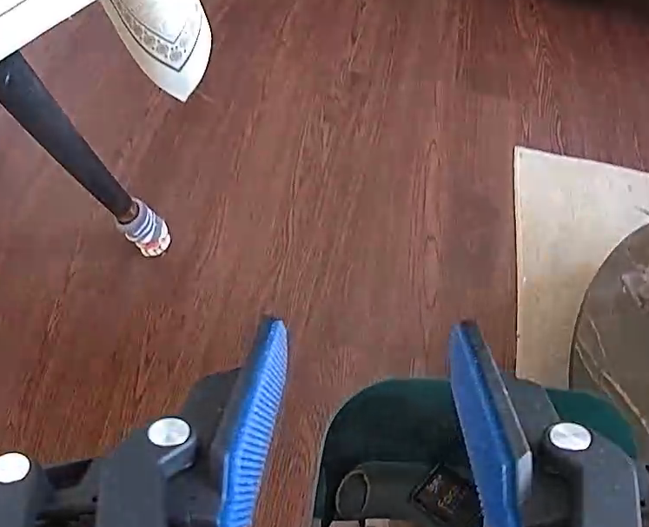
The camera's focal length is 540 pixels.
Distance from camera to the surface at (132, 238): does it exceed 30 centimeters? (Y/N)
Y.

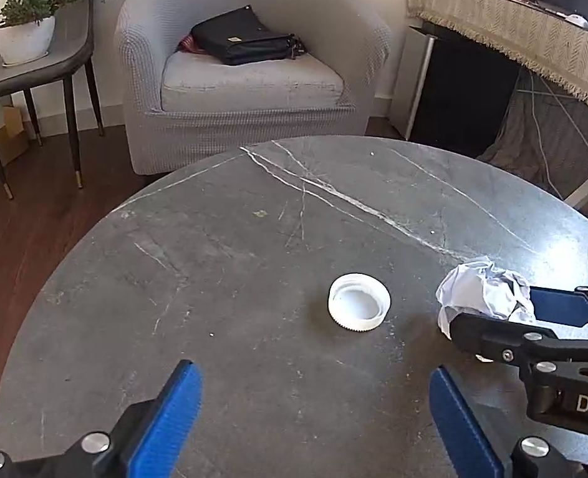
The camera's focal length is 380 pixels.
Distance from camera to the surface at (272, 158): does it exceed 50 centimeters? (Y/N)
N.

